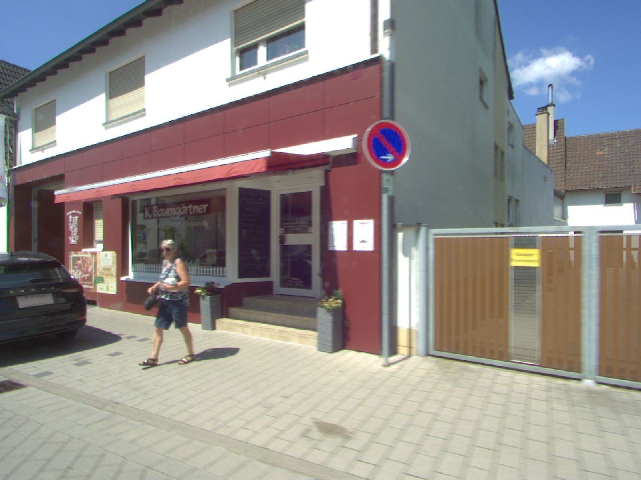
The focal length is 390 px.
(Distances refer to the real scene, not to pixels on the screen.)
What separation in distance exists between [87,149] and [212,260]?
208 inches

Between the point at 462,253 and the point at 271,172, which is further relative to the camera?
the point at 271,172

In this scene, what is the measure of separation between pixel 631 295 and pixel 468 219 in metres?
5.12

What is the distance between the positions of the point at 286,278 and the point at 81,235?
5772mm

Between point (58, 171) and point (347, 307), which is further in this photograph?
point (58, 171)

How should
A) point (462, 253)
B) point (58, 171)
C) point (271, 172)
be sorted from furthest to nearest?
point (58, 171)
point (271, 172)
point (462, 253)

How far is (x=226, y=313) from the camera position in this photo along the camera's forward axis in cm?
725

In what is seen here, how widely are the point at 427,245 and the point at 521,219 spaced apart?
37.6ft

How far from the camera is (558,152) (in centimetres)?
2505

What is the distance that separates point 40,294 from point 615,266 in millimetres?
7295

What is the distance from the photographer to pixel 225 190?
26.6 ft

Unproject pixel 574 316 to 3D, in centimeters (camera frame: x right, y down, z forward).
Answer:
(282, 82, 440)

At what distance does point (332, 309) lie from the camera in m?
5.49

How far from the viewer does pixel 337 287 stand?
19.1 feet

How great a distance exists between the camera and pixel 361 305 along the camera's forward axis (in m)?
5.58

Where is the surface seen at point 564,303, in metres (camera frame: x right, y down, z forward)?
(2.76, 0.69, 4.48)

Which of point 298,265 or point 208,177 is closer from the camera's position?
point 208,177

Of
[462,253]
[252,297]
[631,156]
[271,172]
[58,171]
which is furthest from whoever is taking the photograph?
[631,156]

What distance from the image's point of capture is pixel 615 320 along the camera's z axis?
13.8ft

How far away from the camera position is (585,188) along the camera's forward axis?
2254 cm

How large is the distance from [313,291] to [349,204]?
229cm

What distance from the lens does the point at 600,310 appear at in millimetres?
4296

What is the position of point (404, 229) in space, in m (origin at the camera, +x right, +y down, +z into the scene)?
(1.16, -0.14, 5.46)
